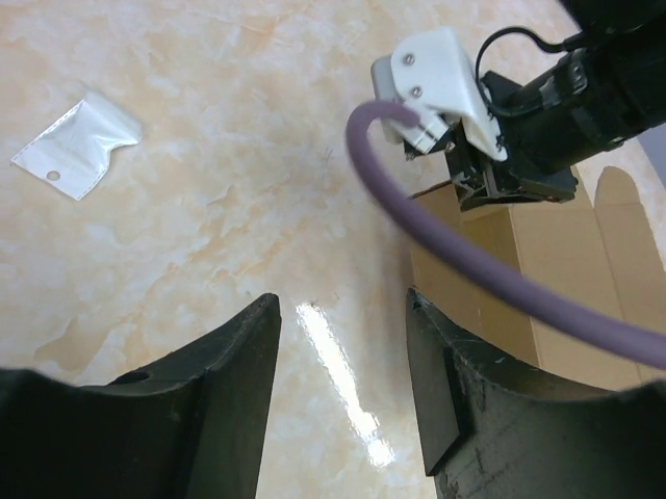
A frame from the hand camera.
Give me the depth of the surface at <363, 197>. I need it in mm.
387 mm
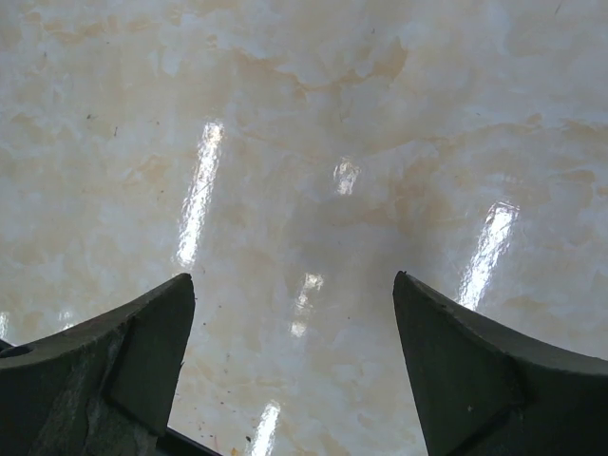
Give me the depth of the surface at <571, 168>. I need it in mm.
183 mm
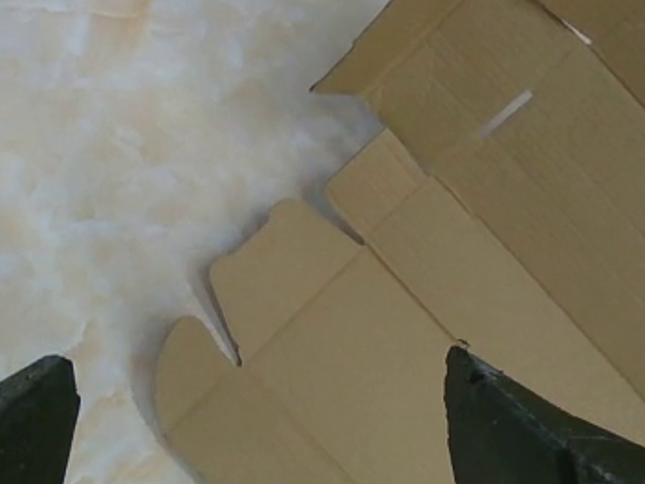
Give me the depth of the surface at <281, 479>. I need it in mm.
333 mm
